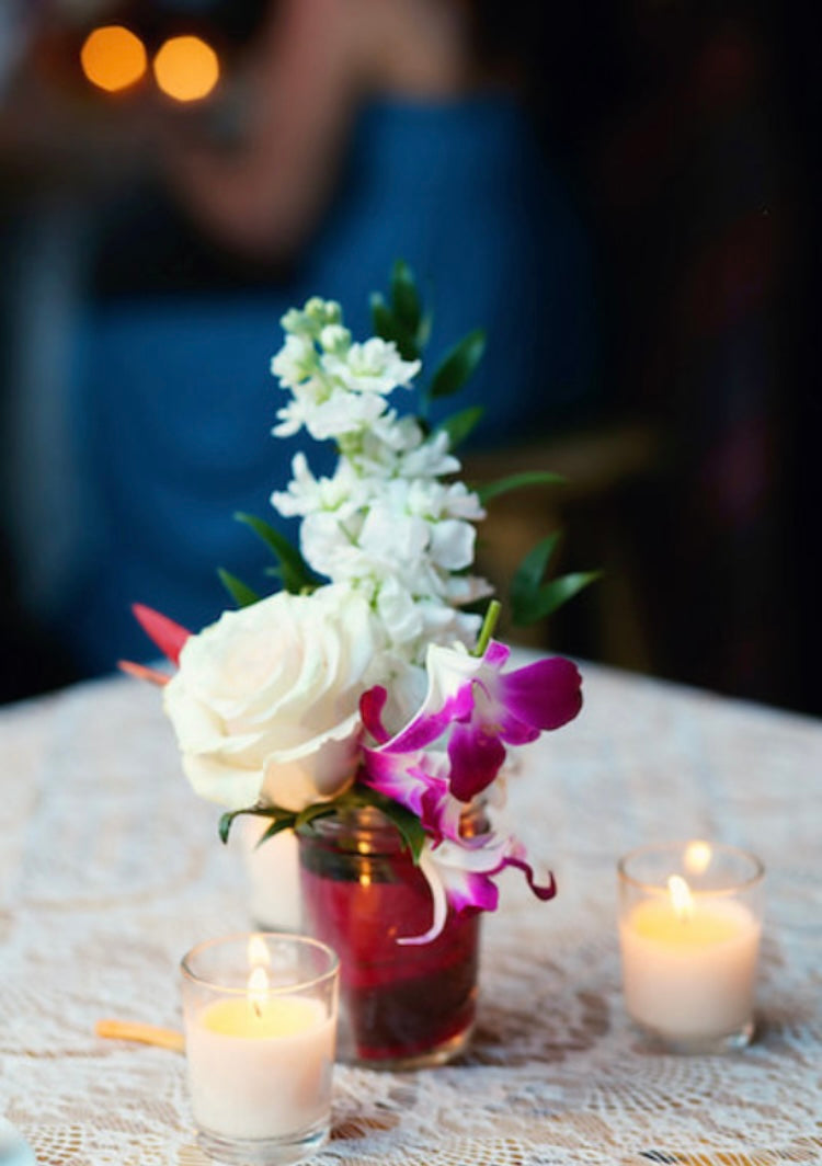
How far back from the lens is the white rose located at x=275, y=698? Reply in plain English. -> In this image, the depth of the white rose located at x=275, y=698 is roughly 33.5 in.
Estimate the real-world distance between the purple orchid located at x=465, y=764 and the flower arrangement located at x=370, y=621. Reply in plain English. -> Going straight from the purple orchid located at x=465, y=764 to the flower arrangement located at x=370, y=621 covers 2.8 in.
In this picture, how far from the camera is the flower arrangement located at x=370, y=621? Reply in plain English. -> The camera is separated from the flower arrangement located at x=370, y=621 by 34.3 in.
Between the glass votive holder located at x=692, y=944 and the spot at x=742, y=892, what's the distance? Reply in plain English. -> The direct distance between the glass votive holder located at x=692, y=944 and the spot at x=742, y=892 works out to 1.1 in.
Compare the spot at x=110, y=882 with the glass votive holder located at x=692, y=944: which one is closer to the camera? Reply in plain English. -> Comparing the spot at x=110, y=882 and the glass votive holder located at x=692, y=944, the smaller distance from the camera belongs to the glass votive holder located at x=692, y=944.
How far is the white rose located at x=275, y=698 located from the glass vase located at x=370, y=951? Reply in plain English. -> distance from the white rose located at x=275, y=698 to the glass vase located at x=370, y=951 is roughly 4.5 in
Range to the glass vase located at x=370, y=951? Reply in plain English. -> Along the camera's viewing axis, the glass vase located at x=370, y=951 is 35.7 in out.
